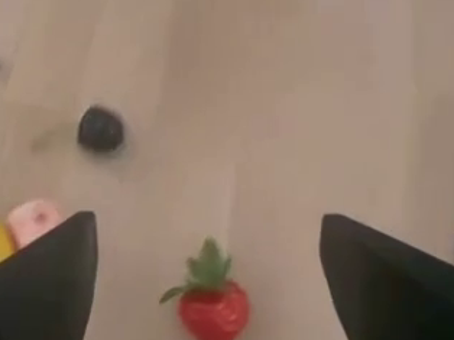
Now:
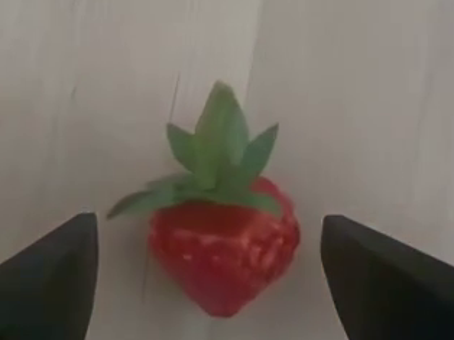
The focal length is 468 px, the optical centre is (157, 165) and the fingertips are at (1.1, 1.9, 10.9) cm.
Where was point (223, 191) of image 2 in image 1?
[211, 286]
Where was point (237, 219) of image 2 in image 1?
[218, 298]
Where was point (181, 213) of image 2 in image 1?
[193, 296]
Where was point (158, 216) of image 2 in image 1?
[182, 299]
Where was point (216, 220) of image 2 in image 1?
[208, 299]
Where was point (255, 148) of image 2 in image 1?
[224, 266]
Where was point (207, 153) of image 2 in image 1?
[203, 269]
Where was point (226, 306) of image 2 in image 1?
out of view
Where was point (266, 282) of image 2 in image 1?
[233, 333]
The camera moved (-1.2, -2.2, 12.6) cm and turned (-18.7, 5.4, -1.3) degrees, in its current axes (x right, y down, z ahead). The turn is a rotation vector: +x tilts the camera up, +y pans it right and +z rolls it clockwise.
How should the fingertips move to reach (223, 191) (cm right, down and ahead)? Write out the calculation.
Match in image 1: (211, 286)
Lens distortion: small
Corrected for the turn = (211, 286) rotated by (18.7, -5.4, 1.3) degrees = (164, 131)
Shift in y = 131 - 191 = -60 px
Pixels from centre = 131 - 165 = -34 px
Depth = (focal length * move down - pixels from centre * move ahead) / shift = (468 * (-2.2) - (-34) * 12.6) / (-60) = (-1029.6 - (-428.4)) / (-60) = -601.2 / (-60) = 10.0 cm
Right of the camera = (x - centre x) * depth / focal length = (223 - 157) * 10.0 / 468 = 1.4 cm
Down from the camera = (y - centre y) * depth / focal length = (191 - 165) * 10.0 / 468 = 0.6 cm
From the fingertips = (right, down, depth) - fingertips = (1.4, 0.6, 10.0) - (1.1, 1.9, 10.9) = (0.3, -1.3, -0.9) cm
Is that point where the fingertips would close? maybe
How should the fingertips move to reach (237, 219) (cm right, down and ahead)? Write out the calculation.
Match in image 1: (218, 298)
Lens distortion: small
Corrected for the turn = (218, 298) rotated by (18.7, -5.4, 1.3) degrees = (171, 142)
Shift in y = 142 - 219 = -77 px
Pixels from centre = 142 - 165 = -23 px
Depth = (focal length * move down - pixels from centre * move ahead) / shift = (468 * (-2.2) - (-23) * 12.6) / (-77) = (-1029.6 - (-289.8)) / (-77) = -739.8 / (-77) = 9.6 cm
Right of the camera = (x - centre x) * depth / focal length = (237 - 157) * 9.6 / 468 = 1.6 cm
Down from the camera = (y - centre y) * depth / focal length = (219 - 165) * 9.6 / 468 = 1.1 cm
From the fingertips = (right, down, depth) - fingertips = (1.6, 1.1, 9.6) - (1.1, 1.9, 10.9) = (0.5, -0.8, -1.3) cm
Is that point where the fingertips would close? maybe
